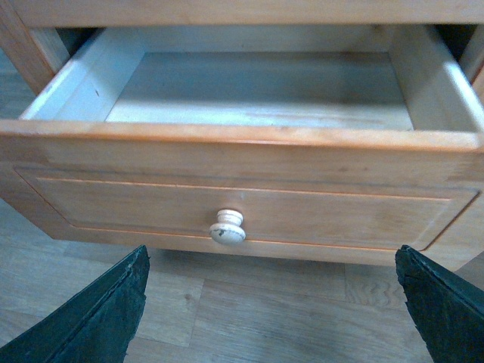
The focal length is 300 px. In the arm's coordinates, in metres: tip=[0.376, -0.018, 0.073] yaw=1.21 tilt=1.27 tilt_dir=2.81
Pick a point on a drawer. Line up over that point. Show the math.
Drawer: at (336, 134)
Spot straight below the gripper: below the picture
Offset right in the picture ≈ 0.038 m
Offset up in the picture ≈ 0.072 m
Picture right, in the arm's axes = (cos(yaw), sin(yaw)) = (cos(1.21), sin(1.21)) = (0.353, 0.936)
Picture up, in the arm's axes = (-sin(yaw), cos(yaw)) = (-0.936, 0.353)
Move = offset right * picture right + offset up * picture up = 0.038 * (0.353, 0.936) + 0.072 * (-0.936, 0.353) = (-0.054, 0.061) m
Target = tip + move = (0.376, -0.018) + (-0.054, 0.061) = (0.322, 0.043) m
Distance to move = sqrt((-0.054)^2 + 0.061^2) = 0.081 m
Lined up before moving (within 0.02 m)? 0.081 >= 0.02, so no
